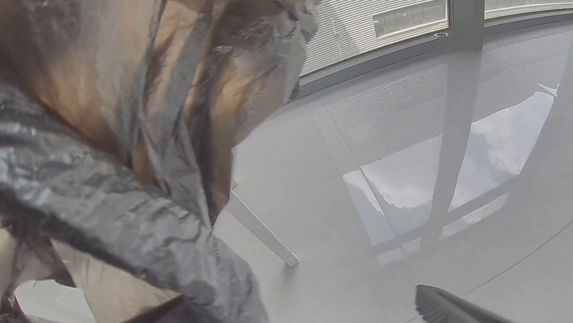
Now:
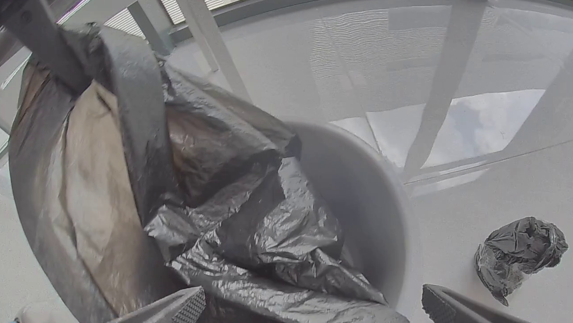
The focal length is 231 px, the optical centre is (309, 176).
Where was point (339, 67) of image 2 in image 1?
[358, 175]
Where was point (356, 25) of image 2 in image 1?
[365, 117]
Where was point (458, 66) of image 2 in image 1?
[475, 147]
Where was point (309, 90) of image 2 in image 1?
[333, 207]
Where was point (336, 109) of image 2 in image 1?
[365, 229]
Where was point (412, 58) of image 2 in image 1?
[428, 149]
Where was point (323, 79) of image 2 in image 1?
[346, 193]
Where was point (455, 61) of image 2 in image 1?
[470, 142]
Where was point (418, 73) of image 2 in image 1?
[437, 168]
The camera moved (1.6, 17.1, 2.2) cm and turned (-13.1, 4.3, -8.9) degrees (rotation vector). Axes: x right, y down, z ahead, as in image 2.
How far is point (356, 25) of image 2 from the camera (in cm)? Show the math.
Match in image 1: (365, 117)
Lens distortion: too large to triangulate
Depth by eye ≈ 70.6 cm
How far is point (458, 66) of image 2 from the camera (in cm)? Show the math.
Match in image 1: (475, 147)
Lens distortion: too large to triangulate
Depth by eye ≈ 54.5 cm
